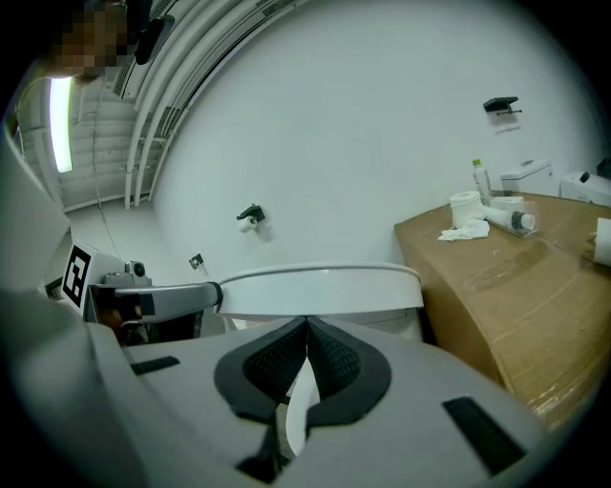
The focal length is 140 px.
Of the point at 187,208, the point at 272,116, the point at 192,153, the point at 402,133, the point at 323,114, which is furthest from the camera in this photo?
the point at 187,208

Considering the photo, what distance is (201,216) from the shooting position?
1246 mm

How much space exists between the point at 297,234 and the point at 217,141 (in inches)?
40.89

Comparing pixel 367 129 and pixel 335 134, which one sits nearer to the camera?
pixel 367 129

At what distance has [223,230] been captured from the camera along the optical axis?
1.170 meters

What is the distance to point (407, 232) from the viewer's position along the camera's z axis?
0.515m

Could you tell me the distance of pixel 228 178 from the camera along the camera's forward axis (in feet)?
3.215

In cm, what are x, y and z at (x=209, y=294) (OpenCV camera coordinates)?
(-9.6, 4.7, 12.2)

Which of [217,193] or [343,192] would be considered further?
[217,193]

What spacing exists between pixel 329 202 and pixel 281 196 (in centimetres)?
31.2

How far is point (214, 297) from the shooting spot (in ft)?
0.412

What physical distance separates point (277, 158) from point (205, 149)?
80.9 cm

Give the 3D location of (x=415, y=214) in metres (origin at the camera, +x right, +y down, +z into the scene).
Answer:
(0.550, -0.157, 0.621)

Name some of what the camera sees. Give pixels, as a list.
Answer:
- lid (320, 285)

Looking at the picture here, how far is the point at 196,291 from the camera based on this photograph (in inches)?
4.41

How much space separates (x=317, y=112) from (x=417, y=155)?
1.879ft

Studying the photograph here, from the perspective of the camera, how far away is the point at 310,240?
0.892 m

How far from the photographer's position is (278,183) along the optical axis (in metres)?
0.849
